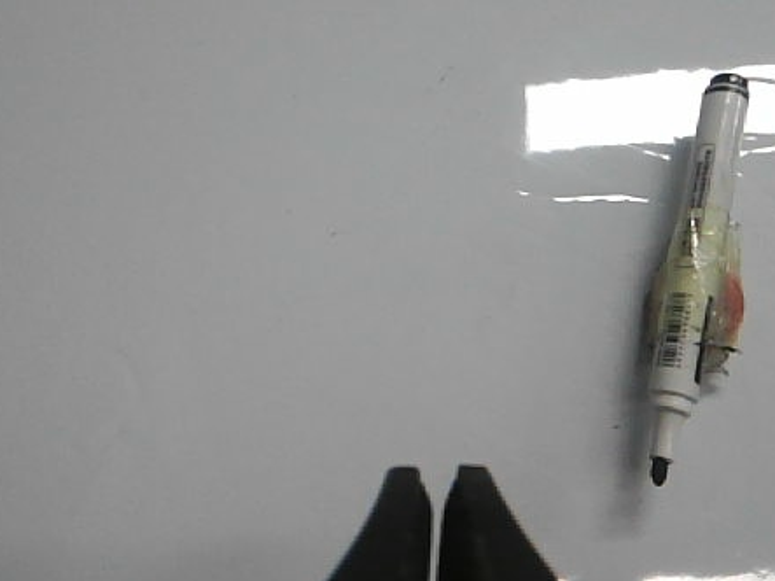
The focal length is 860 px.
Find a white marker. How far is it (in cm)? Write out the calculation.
Pixel: (698, 287)
Edges: (655, 279), (739, 281)
Size in pixels = sqrt((739 - 655)^2 + (281 - 279)^2) = 84 px
True size ≈ 2.6 cm
Depth = focal length * true size / size in pixels = 860 * 2.6 / 84 = 26.6 cm
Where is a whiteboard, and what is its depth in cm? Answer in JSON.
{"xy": [273, 200], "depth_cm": 29.6}
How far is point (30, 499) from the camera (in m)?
0.263
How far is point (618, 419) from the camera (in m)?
0.271
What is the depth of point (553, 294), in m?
0.285
